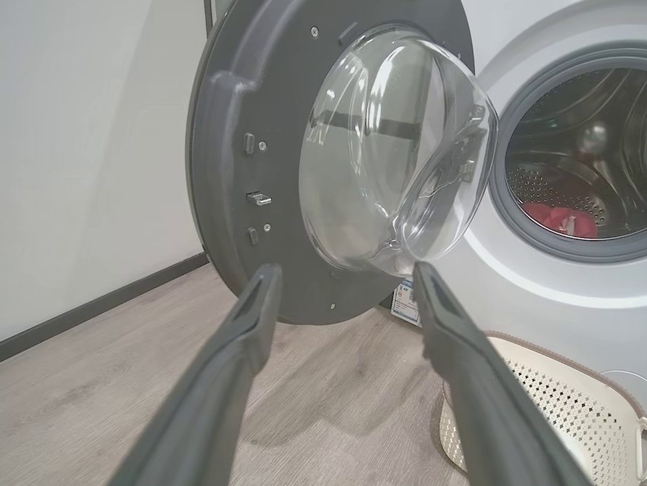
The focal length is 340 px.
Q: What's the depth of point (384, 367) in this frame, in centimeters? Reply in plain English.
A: The camera is separated from point (384, 367) by 77.8 centimeters.
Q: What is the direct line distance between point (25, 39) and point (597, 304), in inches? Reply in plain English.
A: The actual distance between point (25, 39) and point (597, 304) is close to 46.5 inches.
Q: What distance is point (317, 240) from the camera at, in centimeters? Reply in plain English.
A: The depth of point (317, 240) is 38.2 centimeters.
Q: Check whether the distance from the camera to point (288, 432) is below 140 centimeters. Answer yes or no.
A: yes
